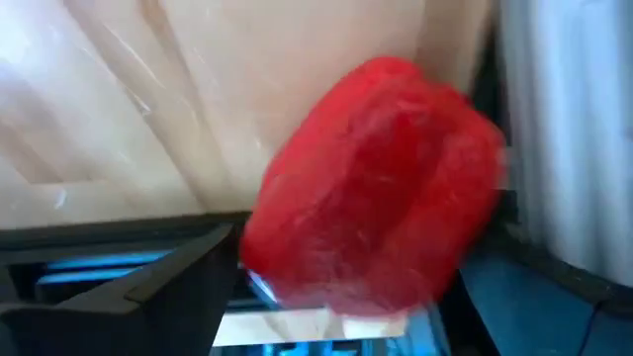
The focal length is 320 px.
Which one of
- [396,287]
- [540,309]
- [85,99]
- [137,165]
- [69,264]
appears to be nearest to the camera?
[540,309]

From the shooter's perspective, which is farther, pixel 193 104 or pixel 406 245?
pixel 193 104

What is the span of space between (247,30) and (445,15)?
6.3 cm

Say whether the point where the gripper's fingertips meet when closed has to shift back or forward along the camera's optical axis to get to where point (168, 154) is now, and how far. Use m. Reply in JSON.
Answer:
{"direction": "forward", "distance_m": 0.028}

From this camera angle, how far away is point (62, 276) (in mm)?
167

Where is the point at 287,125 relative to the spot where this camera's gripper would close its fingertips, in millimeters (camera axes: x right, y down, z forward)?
(-23, -42, 20)

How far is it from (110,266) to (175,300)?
124 millimetres

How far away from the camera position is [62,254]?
0.16m

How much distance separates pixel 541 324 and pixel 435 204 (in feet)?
0.11

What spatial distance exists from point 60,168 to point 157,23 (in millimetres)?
89

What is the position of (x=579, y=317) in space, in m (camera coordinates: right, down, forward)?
(0.050, 0.026, 0.060)

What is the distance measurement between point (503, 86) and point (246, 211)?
4.87 inches

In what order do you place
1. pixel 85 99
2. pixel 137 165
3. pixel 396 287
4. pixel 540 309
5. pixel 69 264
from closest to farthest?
pixel 540 309, pixel 396 287, pixel 85 99, pixel 137 165, pixel 69 264

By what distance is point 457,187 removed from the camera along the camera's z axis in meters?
0.08

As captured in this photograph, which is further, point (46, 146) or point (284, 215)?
point (46, 146)

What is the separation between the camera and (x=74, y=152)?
0.14 meters

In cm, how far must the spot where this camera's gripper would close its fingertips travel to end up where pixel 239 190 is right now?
6.8

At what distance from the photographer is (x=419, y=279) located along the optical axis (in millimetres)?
89

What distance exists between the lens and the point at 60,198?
0.15 meters

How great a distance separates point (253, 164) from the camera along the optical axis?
0.14 meters

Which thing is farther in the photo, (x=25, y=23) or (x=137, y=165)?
(x=137, y=165)

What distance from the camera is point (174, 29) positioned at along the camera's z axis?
101mm

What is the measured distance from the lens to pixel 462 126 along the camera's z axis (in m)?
0.08

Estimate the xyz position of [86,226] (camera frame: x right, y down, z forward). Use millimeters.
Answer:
(-123, 24, 168)

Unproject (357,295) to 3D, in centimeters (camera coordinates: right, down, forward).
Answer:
(1.1, 3.2, 9.1)

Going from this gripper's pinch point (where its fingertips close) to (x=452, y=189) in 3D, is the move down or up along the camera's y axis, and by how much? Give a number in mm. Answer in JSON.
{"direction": "up", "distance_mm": 17}

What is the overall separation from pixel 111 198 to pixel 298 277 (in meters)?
0.12
